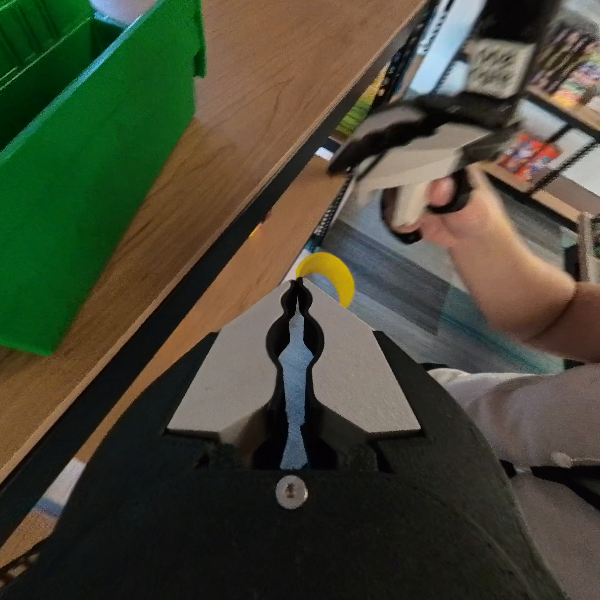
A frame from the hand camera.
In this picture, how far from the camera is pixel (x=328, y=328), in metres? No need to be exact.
0.10
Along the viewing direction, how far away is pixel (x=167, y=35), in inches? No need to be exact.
7
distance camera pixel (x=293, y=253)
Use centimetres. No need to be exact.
87
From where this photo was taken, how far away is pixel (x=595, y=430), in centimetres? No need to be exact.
21
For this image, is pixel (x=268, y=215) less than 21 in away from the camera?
No
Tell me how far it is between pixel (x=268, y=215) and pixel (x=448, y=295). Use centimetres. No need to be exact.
149
